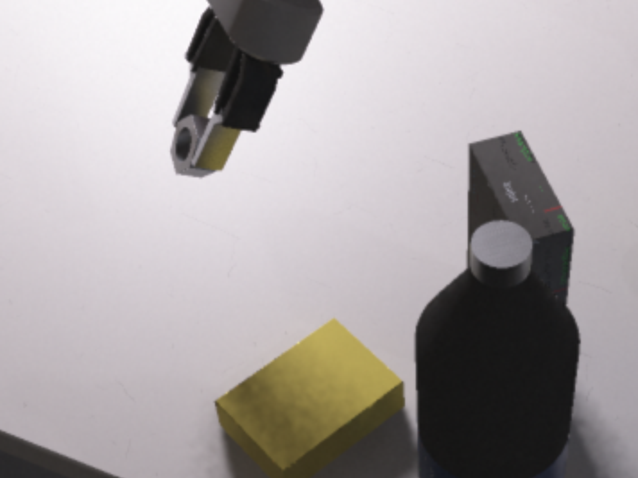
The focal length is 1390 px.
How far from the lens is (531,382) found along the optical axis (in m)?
0.703

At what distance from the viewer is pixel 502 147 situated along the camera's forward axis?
2.977ft

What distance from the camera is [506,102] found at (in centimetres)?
117.8

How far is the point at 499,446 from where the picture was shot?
73.4 centimetres
